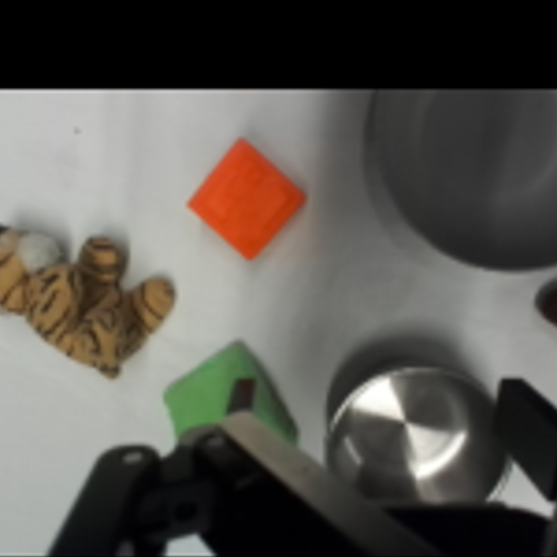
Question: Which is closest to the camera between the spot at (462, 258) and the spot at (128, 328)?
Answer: the spot at (462, 258)

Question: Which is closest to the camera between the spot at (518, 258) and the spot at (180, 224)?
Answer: the spot at (518, 258)

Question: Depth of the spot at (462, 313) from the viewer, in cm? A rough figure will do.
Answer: 34 cm

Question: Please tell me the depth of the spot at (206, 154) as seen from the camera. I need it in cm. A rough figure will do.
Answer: 34 cm

